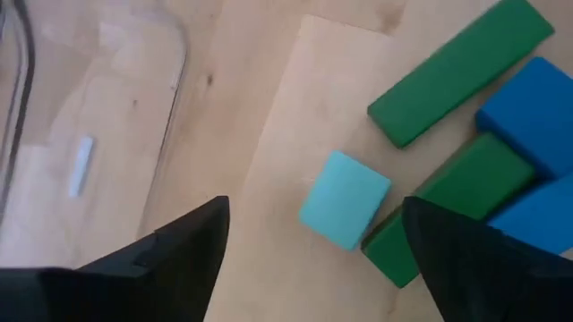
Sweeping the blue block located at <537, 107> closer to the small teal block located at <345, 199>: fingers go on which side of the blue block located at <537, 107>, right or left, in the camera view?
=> Right
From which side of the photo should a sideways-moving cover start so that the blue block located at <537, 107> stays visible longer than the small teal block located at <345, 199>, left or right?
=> Left
